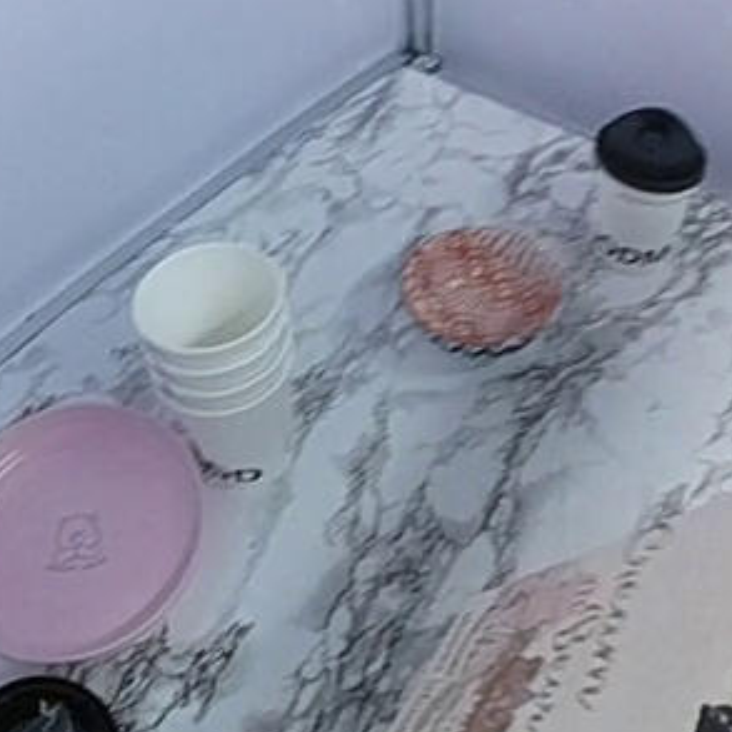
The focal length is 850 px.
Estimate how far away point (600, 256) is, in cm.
70.4
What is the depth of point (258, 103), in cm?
81.8
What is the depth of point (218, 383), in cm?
46.6
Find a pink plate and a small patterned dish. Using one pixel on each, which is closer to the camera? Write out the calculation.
Pink plate: pixel (71, 520), depth: about 55.4 cm
Small patterned dish: pixel (480, 286), depth: about 66.3 cm
Depths: 55.4 < 66.3
Closer: pink plate
